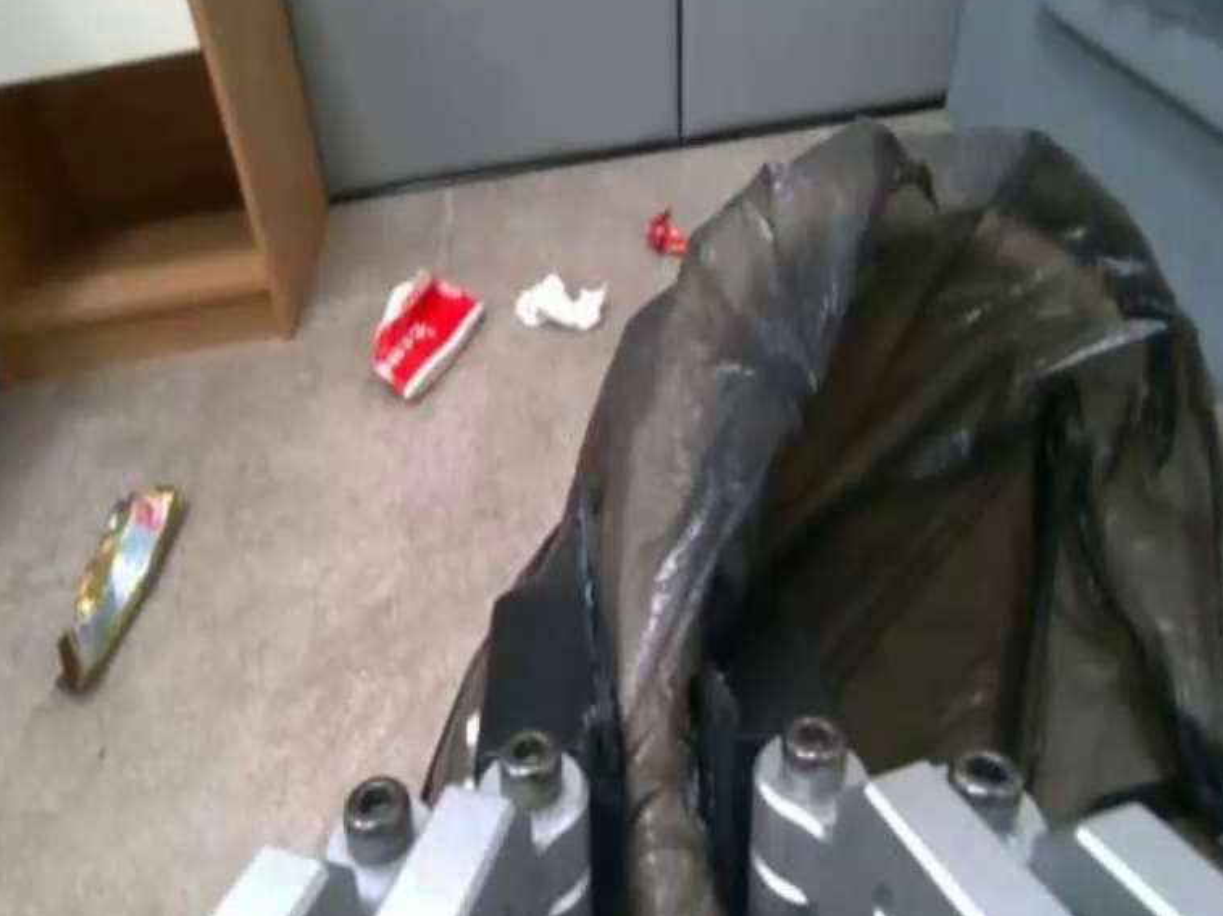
Estimate the distance between the camera and the red-and-white packet at (429, 321). Use millimetres. Tell me briefly. -> Somewhere near 972 mm.
Sanity check: how long is the red-and-white packet at (429, 321) really? Use millimetres. Tell me briefly. -> Best guess, 146 mm.
